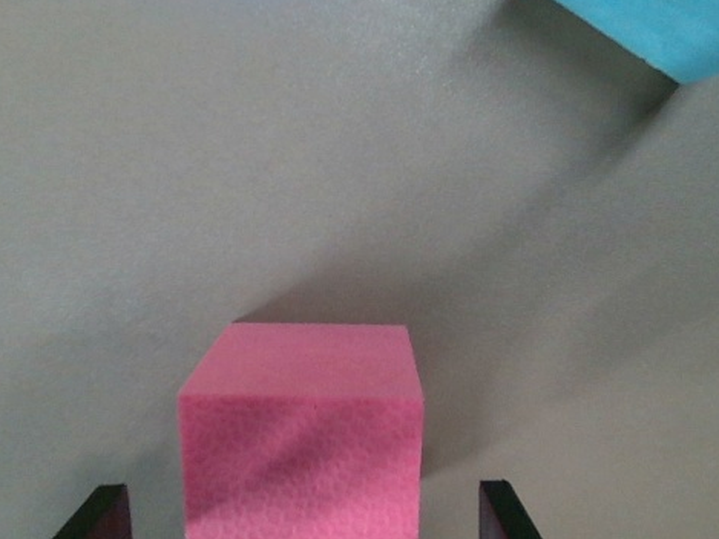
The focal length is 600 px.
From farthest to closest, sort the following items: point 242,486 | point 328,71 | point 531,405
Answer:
point 531,405 > point 328,71 > point 242,486

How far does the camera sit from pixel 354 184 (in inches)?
7.44

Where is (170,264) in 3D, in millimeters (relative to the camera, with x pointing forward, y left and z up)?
(194, 62, 2)

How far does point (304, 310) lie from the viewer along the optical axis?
19.7cm

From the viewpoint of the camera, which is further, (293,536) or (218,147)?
(218,147)

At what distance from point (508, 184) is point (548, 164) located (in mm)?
13

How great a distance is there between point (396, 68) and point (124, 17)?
8.4cm

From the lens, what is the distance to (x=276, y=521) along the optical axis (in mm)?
147

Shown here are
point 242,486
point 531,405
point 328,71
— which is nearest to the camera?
point 242,486

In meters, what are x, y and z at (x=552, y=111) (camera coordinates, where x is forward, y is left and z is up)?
(0.182, -0.059, 0.048)

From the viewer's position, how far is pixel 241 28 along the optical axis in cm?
18.0

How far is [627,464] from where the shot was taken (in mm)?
208

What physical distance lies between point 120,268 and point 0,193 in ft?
0.148

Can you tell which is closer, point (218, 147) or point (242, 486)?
point (242, 486)

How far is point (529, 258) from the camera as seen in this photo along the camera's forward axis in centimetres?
19.3

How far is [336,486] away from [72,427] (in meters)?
0.113

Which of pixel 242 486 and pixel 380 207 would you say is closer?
pixel 242 486

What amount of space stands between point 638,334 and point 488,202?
6.8cm

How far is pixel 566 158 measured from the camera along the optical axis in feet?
0.609

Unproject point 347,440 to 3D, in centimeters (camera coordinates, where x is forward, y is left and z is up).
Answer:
(14.2, 0.3, -4.1)

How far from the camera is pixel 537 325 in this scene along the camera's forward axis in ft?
0.650

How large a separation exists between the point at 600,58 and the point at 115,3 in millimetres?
147

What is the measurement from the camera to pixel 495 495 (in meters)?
0.138
